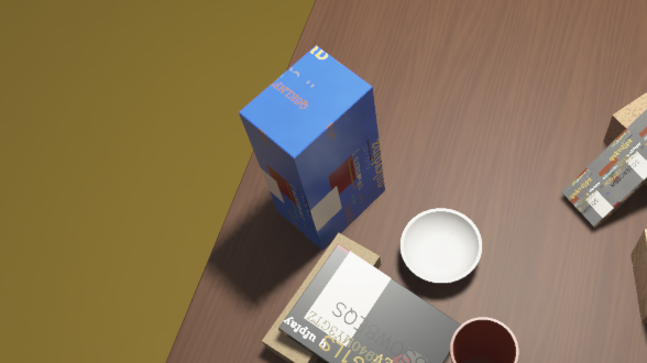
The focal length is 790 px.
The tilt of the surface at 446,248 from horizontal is 0°.
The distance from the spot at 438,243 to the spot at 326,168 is 0.17 m.
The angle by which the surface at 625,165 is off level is 36°.
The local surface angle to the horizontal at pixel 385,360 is 12°.
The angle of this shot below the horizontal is 61°.
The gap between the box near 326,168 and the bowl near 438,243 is 0.05 m.
